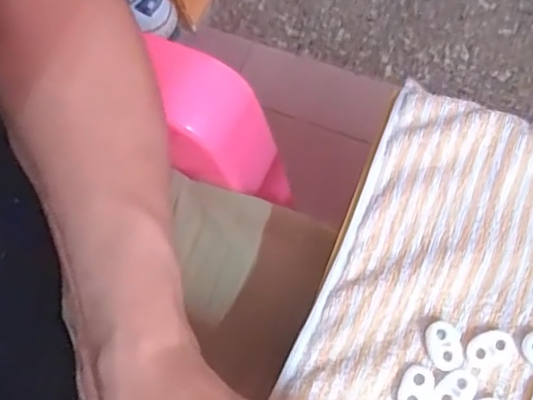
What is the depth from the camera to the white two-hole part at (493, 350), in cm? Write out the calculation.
Edges: (465, 350), (515, 350)
Physical size across the line of sight ~ 2.3 cm
Size in the image = 515 - 465 = 50 px
Focal length ~ 610 px
Depth = focal length * physical size / size in the image = 610 * 2.3 / 50 = 28.1 cm
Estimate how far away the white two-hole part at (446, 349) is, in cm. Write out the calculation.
Edges: (444, 320), (444, 372)
Physical size across the line of sight ~ 2.4 cm
Size in the image = 372 - 320 = 52 px
Depth = focal length * physical size / size in the image = 610 * 2.4 / 52 = 28.2 cm
